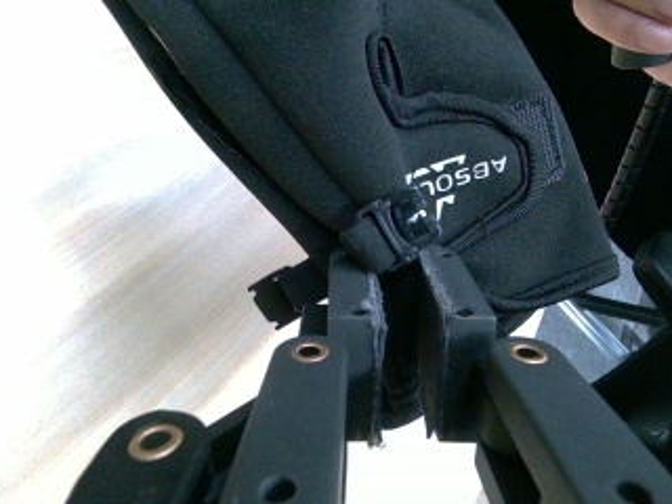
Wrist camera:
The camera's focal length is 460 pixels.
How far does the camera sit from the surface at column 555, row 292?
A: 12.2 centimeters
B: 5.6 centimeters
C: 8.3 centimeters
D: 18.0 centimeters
A
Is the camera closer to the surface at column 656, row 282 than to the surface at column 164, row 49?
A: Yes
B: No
B
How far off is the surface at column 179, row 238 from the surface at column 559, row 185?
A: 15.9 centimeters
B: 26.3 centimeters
A
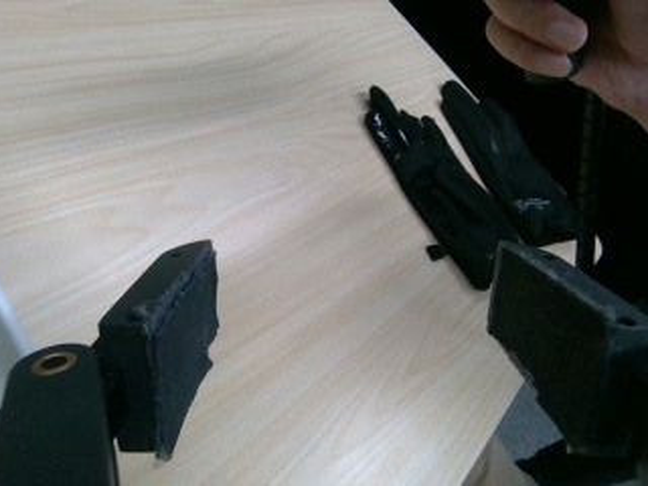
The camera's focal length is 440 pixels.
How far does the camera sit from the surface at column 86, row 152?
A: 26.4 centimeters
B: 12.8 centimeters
A
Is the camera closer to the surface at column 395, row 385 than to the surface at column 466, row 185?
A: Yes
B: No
A
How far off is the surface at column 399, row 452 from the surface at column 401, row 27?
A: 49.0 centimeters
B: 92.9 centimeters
A
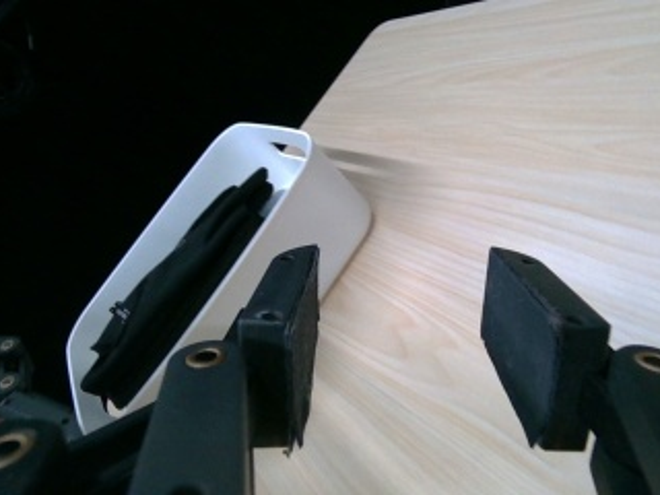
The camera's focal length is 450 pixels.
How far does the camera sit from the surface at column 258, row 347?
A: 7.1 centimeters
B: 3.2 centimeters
A
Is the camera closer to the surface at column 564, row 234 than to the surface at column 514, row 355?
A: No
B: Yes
A
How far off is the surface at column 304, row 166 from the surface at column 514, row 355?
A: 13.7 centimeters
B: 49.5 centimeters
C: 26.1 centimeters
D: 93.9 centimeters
C
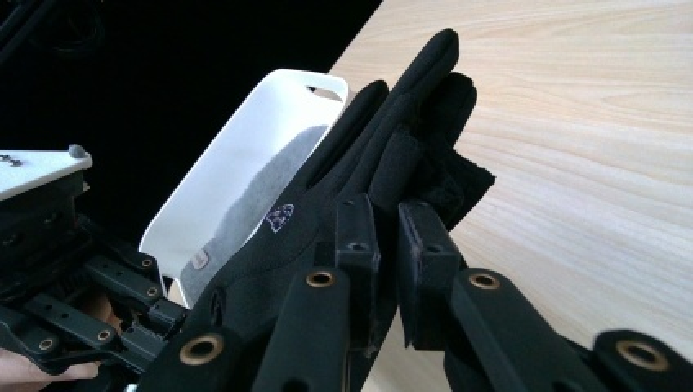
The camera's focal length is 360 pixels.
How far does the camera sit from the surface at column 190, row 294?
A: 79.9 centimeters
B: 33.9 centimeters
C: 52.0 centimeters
B
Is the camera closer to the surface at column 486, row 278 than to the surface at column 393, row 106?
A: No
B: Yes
B
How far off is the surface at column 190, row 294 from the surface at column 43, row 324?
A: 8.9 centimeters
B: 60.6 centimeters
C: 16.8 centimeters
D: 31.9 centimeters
C
